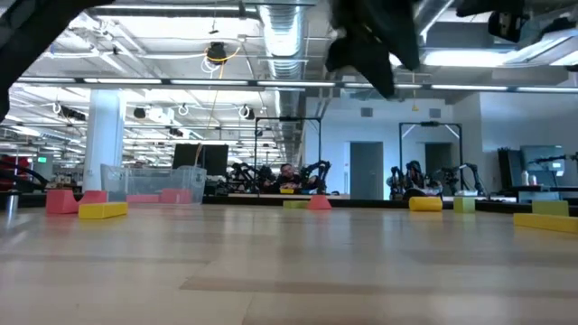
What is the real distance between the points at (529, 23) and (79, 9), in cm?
60.4
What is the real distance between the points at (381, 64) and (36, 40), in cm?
41.5
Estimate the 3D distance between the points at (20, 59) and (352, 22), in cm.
40.4
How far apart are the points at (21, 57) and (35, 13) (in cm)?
6.2
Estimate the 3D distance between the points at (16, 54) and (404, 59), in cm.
44.5
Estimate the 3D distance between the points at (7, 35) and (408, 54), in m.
0.44
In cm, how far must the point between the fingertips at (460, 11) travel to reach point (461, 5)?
0.7
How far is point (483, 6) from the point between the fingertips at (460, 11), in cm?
2.7
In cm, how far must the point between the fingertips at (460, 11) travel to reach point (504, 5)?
5.4
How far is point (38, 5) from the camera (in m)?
0.34
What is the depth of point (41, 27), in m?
0.35
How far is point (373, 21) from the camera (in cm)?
24.4
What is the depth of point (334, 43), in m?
0.35
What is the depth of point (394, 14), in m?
0.25
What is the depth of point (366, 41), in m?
0.33
